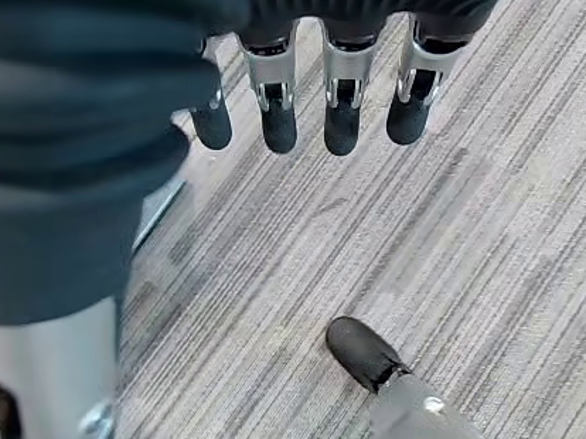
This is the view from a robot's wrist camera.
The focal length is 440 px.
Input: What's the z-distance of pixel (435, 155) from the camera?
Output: From where the picture was taken, pixel (435, 155) is about 0.66 m away.
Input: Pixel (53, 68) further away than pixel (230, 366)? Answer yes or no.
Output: No.
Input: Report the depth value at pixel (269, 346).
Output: Pixel (269, 346) is at a depth of 0.63 m.
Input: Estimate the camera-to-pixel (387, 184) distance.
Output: The camera sees pixel (387, 184) at a depth of 0.66 m.
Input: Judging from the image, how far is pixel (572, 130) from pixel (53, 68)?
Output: Straight-line distance, pixel (572, 130) to pixel (53, 68): 0.73 m.
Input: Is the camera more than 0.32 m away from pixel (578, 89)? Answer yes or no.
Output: Yes.
